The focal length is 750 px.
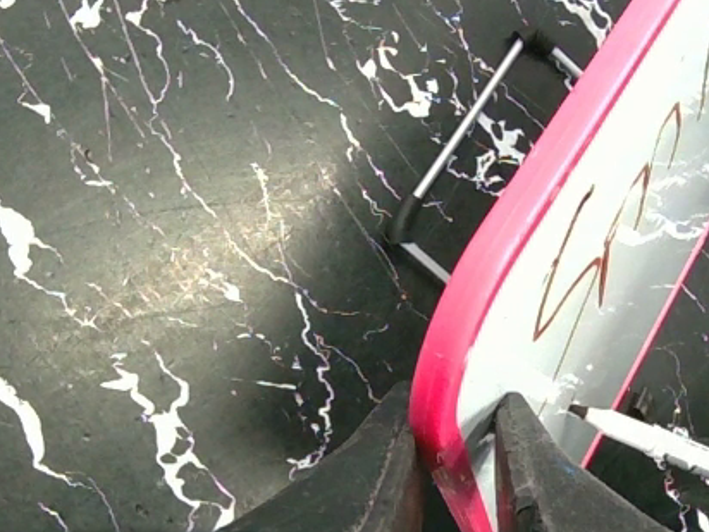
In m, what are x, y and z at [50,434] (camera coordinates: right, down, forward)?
(-0.116, 0.066, 0.305)

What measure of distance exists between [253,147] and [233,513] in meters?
0.161

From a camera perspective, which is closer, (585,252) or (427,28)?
(585,252)

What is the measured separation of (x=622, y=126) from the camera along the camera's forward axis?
0.126 meters

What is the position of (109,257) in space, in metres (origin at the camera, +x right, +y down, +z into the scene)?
(-0.098, -0.003, 0.324)

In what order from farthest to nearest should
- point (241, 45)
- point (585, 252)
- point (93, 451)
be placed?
1. point (241, 45)
2. point (93, 451)
3. point (585, 252)

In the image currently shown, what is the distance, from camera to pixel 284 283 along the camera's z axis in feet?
1.128

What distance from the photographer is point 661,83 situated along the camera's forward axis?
141mm

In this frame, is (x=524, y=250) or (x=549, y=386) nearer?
(x=524, y=250)

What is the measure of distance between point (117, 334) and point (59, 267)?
0.114 feet

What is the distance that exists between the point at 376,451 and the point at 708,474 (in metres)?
0.180

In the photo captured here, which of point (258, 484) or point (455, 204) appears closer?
point (258, 484)

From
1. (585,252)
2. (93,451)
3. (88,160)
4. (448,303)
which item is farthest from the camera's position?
(88,160)

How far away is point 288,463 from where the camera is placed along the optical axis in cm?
32.9

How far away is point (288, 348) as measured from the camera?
1.110 ft

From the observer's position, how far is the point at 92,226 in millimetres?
324

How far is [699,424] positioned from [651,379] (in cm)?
4.2

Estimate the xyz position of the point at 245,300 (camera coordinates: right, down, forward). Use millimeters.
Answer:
(-46, 15, 337)

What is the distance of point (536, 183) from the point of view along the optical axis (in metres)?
0.106

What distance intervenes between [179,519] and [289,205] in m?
0.143

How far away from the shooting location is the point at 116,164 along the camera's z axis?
33.2 cm

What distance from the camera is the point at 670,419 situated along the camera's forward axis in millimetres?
395

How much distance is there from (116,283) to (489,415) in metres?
0.230
